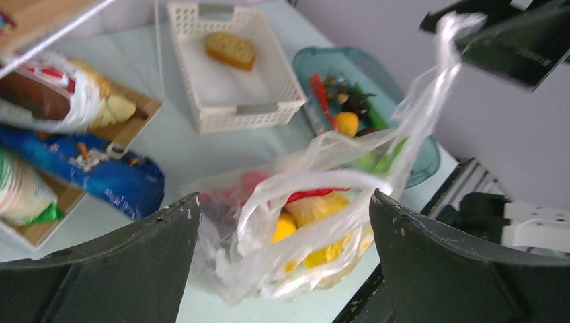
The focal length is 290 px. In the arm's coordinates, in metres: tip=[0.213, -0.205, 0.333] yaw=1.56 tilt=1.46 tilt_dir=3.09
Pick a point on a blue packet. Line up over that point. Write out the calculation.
Blue packet: at (89, 161)
Spot straight below the gripper: (217, 296)
Gap right in the picture ≈ -0.186 m
Gap up in the picture ≈ 0.136 m
Picture right, in the arm's axes = (cos(yaw), sin(yaw)) = (cos(1.56), sin(1.56)) = (0.011, 1.000)
Picture up, in the arm's axes = (-sin(yaw), cos(yaw)) = (-1.000, 0.011)
Move = gap right · picture right + gap up · picture up = -0.186 · (0.011, 1.000) + 0.136 · (-1.000, 0.011) = (-0.138, -0.185) m
Goal = tip + move = (0.213, -0.205) + (-0.138, -0.185) = (0.075, -0.390) m
Length of the move = √((-0.138)² + (-0.185)²) = 0.231 m
Lined up to begin with (within 0.02 m)? 0.231 ≥ 0.02, so no
